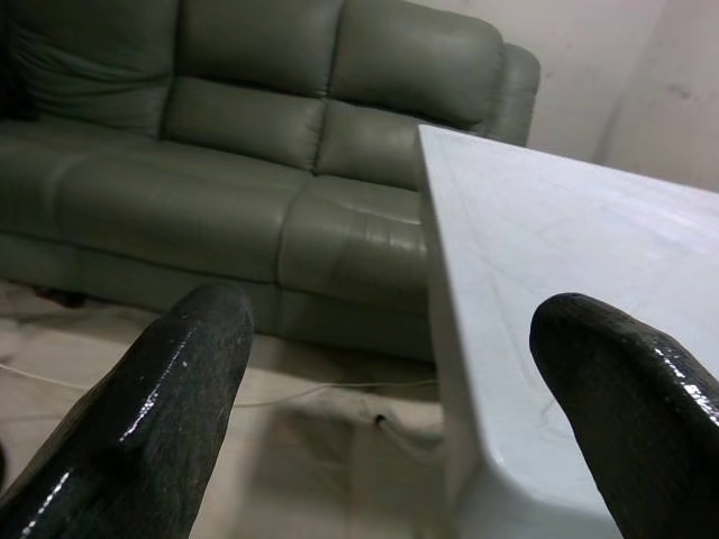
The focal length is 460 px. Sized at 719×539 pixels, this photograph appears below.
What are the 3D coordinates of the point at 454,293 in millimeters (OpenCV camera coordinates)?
(59, 15, 301)

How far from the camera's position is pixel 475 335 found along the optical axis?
263 mm

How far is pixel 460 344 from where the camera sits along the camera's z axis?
0.837 ft

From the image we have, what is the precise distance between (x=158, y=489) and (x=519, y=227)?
443 millimetres

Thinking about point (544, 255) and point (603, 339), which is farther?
point (544, 255)

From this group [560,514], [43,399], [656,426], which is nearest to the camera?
[656,426]

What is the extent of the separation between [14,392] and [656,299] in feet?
3.595

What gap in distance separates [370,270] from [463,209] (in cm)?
54.1

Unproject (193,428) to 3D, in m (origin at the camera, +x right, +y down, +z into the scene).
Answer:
(-0.026, 0.024, 0.069)

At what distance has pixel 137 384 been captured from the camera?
6.2 cm

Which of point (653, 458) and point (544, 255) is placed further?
point (544, 255)

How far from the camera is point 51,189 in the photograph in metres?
0.918

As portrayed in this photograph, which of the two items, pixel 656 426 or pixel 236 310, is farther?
pixel 236 310

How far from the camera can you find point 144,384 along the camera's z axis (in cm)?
6.2

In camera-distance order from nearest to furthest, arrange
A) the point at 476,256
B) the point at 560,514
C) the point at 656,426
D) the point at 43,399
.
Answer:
the point at 656,426, the point at 560,514, the point at 476,256, the point at 43,399

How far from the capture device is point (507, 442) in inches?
7.67

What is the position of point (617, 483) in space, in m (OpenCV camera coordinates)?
(0.041, 0.035, 0.074)

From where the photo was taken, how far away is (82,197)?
0.922m

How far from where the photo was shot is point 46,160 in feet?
3.122

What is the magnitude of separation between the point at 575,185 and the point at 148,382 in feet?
2.392

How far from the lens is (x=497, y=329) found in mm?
276

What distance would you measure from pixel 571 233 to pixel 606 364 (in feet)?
1.461

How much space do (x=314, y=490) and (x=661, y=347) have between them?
3.022ft
